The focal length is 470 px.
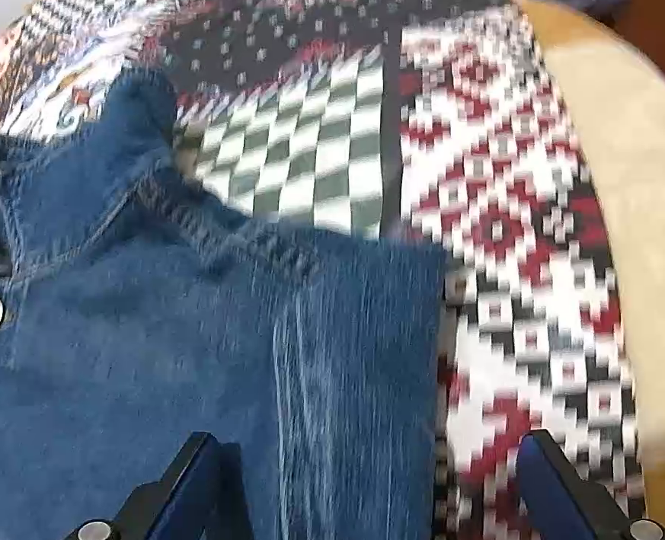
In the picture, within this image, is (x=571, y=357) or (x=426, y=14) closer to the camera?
(x=571, y=357)

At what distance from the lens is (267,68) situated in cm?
25.3

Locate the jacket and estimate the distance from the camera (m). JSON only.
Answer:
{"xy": [135, 346], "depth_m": 0.166}

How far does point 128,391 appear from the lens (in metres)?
0.16

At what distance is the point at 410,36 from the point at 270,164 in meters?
0.10

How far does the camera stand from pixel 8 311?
0.20m

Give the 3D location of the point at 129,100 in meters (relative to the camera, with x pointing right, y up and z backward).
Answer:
(-0.100, 0.084, -0.204)

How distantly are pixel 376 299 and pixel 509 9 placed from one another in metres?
0.19

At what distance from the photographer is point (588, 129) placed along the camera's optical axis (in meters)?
0.15

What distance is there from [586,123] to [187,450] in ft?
0.56

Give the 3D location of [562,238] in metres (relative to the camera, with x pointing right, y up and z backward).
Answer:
(0.069, 0.011, -0.129)

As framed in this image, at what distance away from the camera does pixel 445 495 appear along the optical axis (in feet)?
0.36

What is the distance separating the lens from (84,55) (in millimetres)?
313

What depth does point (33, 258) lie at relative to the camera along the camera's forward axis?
20.9 cm

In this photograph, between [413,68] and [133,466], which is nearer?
[133,466]

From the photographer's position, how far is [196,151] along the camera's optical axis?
23.5 centimetres

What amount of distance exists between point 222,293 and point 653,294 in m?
0.14
